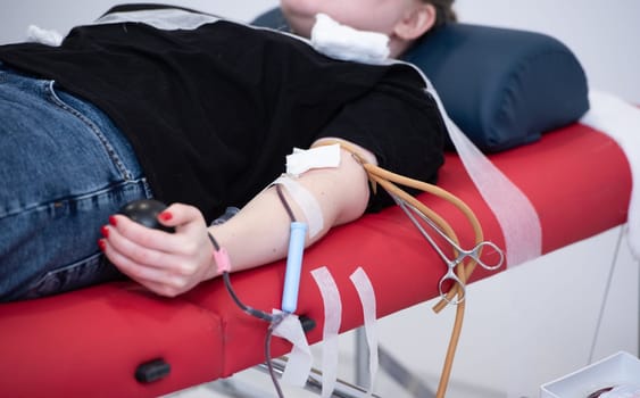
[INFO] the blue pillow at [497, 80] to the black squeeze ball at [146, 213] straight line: 70 centimeters
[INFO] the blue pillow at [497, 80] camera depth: 174 centimeters
